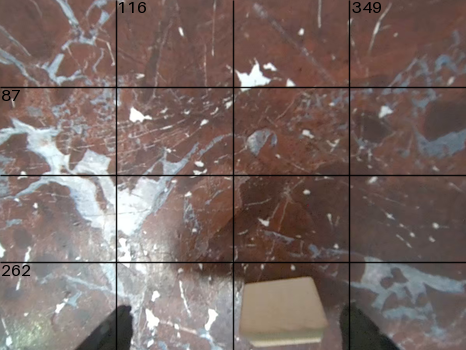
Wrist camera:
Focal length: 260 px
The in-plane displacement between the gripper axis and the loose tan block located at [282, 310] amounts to 2 cm to the right and 0 cm up.
